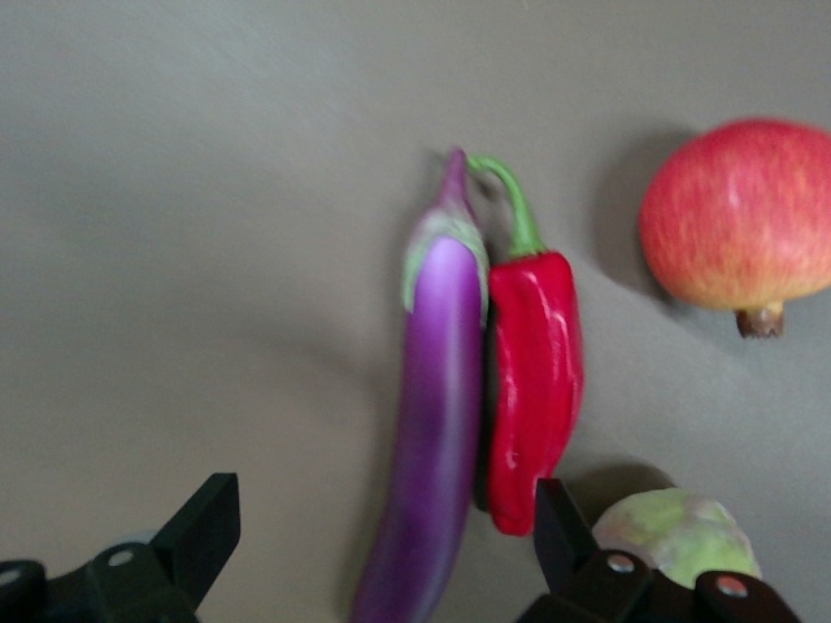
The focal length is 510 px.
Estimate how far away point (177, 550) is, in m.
0.114
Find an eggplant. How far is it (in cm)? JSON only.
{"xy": [410, 561], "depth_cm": 22.8}
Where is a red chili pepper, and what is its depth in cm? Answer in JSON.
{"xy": [533, 286], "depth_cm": 20.8}
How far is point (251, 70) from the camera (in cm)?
23.8
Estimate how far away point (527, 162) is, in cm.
24.0
